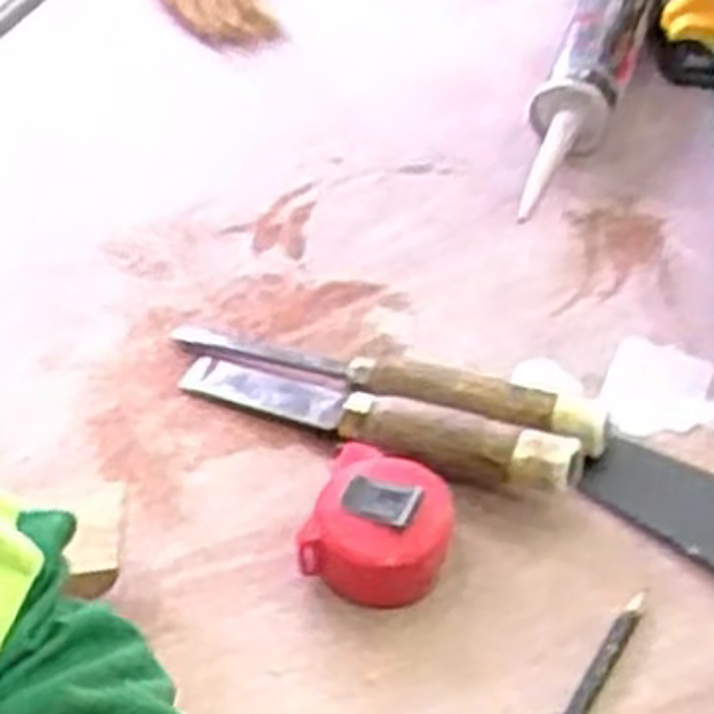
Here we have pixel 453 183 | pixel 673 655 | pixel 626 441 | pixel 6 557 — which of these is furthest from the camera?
pixel 453 183

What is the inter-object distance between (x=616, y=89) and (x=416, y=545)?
1.246 ft

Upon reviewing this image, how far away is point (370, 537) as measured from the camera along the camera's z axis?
594mm

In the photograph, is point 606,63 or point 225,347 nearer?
point 225,347

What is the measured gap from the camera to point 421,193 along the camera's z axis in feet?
2.69

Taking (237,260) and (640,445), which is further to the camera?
(237,260)

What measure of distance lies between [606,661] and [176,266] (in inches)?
13.17

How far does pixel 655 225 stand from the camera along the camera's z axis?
0.80m

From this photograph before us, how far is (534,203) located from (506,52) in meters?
0.20

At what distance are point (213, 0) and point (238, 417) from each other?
373 mm

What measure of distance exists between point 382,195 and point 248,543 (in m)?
0.27

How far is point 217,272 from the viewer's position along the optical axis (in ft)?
2.51

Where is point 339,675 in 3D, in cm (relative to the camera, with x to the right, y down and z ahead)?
(-0.8, 13.8, 58.3)

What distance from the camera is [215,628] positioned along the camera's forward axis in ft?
1.96

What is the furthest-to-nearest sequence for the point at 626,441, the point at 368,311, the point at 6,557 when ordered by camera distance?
the point at 368,311 → the point at 626,441 → the point at 6,557

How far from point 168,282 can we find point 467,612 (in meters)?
0.27

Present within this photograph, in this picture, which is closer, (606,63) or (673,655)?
(673,655)

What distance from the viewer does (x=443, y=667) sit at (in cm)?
58.5

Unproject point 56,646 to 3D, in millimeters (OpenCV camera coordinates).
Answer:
(-75, 72, 336)

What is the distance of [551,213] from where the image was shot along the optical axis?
0.81 meters

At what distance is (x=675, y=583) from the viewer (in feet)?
2.03

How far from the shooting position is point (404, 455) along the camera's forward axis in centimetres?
64.2

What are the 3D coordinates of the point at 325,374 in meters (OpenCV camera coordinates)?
(-0.016, 0.009, 0.694)
